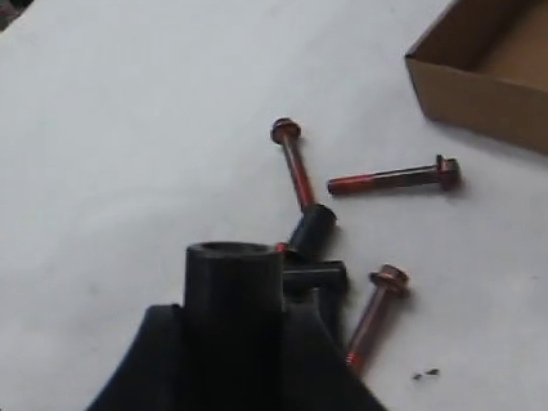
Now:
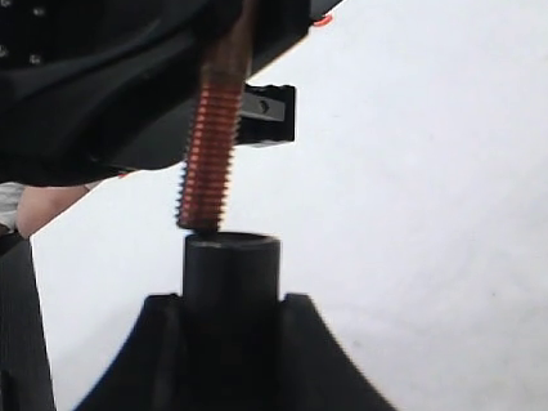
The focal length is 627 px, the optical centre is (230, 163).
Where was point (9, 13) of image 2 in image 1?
moved
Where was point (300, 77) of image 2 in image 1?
[65, 28]
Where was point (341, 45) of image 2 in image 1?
out of view
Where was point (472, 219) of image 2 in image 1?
[198, 166]
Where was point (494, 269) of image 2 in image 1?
[210, 210]
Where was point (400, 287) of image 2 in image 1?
[135, 234]
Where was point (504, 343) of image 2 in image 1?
hidden
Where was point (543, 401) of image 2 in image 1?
hidden
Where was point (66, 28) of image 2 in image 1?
moved
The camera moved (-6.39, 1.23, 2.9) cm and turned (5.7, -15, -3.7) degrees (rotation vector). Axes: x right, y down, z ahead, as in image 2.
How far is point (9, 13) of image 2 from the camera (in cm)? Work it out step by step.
Same point in image 1: it moved, so can't triangulate
Depth ≈ 13.6 cm
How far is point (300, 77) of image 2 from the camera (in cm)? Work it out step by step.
Same point in image 1: (65, 28)
Lens distortion: small
With the camera's turn undone = (65, 28) rotated by (-5.7, 15, 3.7) degrees = (241, 91)
Shift in x = 241 - 300 = -59 px
Pixels from centre = 241 - 230 = 11 px
Depth = (focal length × move right - pixels from centre × move ahead) / shift = (627 × (-6.39) - 11 × 2.9) / (-59) = (-4006.53 - 31.9) / (-59) = -4038.43 / (-59) = 68.4 cm
